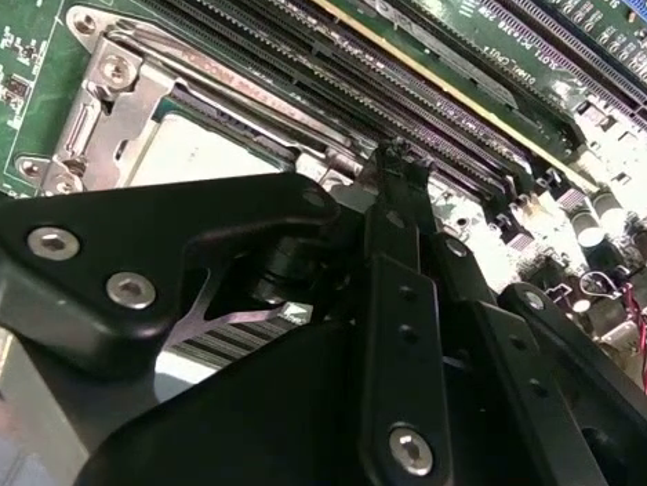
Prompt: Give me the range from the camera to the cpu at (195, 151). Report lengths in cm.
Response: 15.9 centimetres

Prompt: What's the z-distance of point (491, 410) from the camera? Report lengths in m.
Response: 0.083 metres

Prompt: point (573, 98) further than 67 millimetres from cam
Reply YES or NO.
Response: YES

